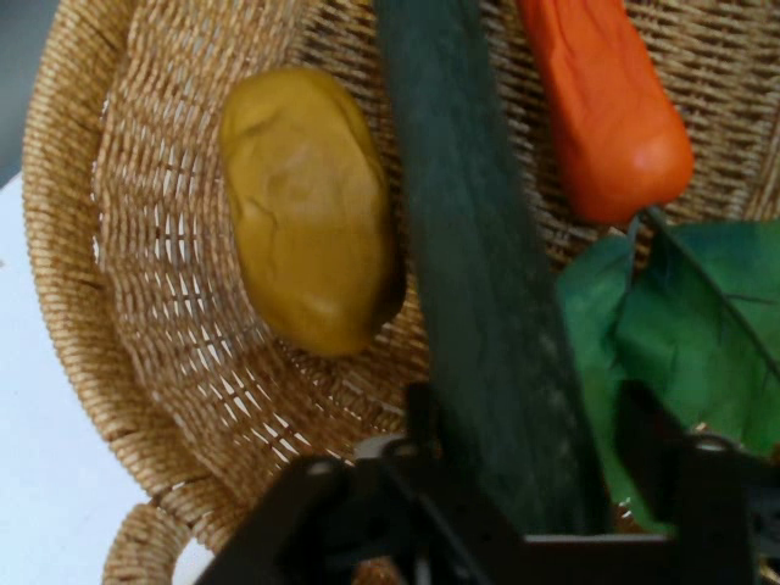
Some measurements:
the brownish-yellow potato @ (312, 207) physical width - 49 mm
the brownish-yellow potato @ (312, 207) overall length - 93 mm
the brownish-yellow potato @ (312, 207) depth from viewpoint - 222 mm
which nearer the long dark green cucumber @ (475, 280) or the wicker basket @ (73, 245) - the long dark green cucumber
